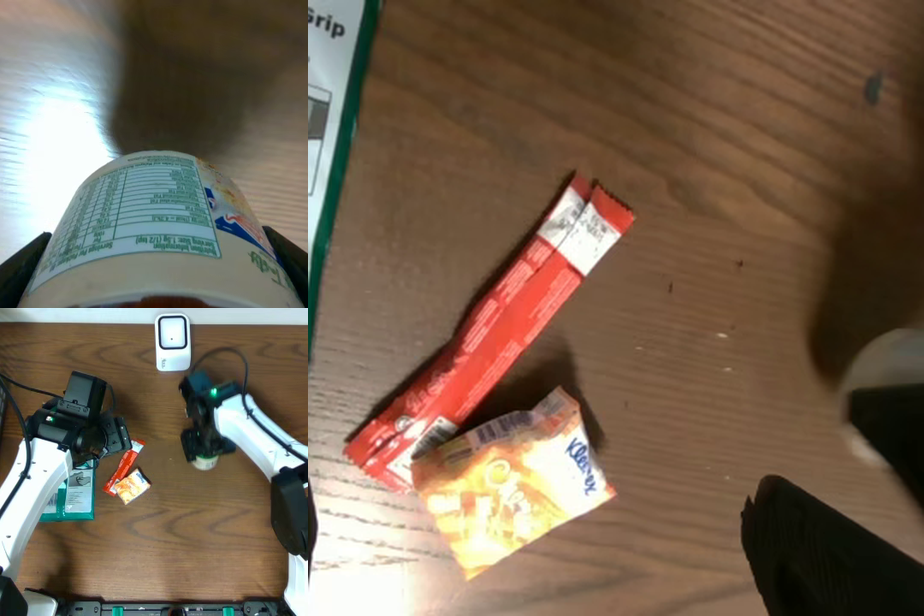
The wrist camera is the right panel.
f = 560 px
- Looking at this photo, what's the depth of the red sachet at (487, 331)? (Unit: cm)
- 22.3 centimeters
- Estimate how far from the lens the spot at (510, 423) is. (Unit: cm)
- 22.2 centimeters
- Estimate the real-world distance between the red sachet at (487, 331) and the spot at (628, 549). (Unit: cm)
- 14.0 centimeters
